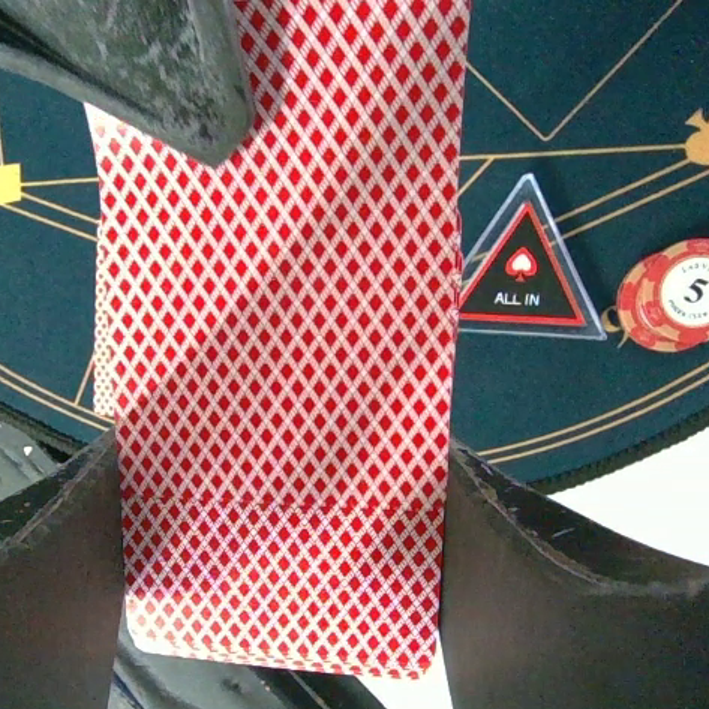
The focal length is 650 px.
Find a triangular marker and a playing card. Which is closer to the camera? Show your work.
Triangular marker: pixel (525, 299), depth ≈ 25.5 cm
Playing card: pixel (278, 270), depth ≈ 11.2 cm
Compare the depths: 11.2 < 25.5
Closer: playing card
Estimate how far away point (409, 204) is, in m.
0.107
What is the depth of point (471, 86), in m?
0.250
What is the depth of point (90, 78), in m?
0.092
